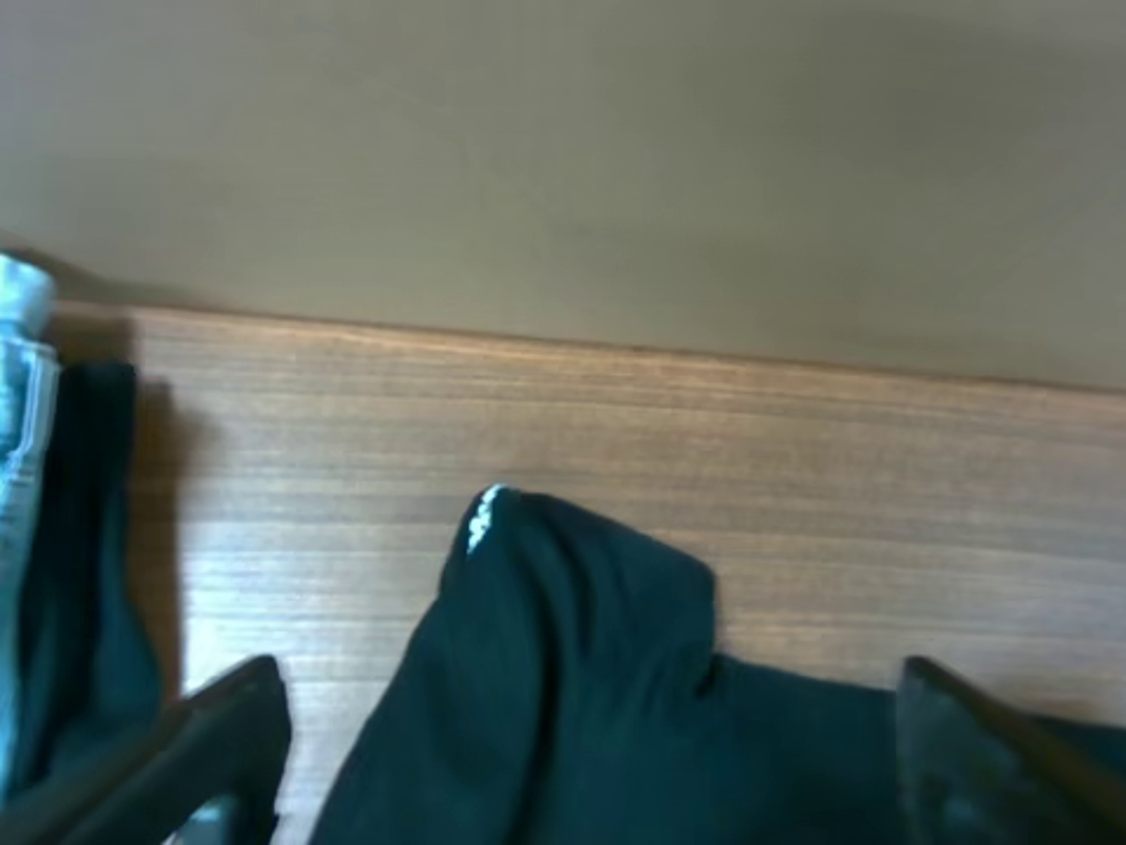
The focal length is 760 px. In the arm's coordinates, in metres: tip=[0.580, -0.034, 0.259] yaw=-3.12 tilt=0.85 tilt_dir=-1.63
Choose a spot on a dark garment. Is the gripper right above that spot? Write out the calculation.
Dark garment: pixel (566, 728)
Where the gripper would land: (541, 722)
Offset right in the image ≈ 0.012 m
Offset up in the image ≈ -0.002 m
Image right, in the arm's axes = (cos(yaw), sin(yaw)) = (cos(-3.12), sin(-3.12)) = (-1.000, -0.022)
Image up, in the arm's axes = (-sin(yaw), cos(yaw)) = (0.022, -1.000)
Move = offset right · image right + offset up · image up = 0.012 · (-1.000, -0.022) + (-0.002) · (0.022, -1.000) = (-0.012, 0.002) m
Goal = tip + move = (0.580, -0.034) + (-0.012, 0.002) = (0.568, -0.032) m
Length of the move = √((-0.012)² + 0.002²) = 0.012 m
Lined up (within 0.02 m)? 0.012 < 0.02, so yes
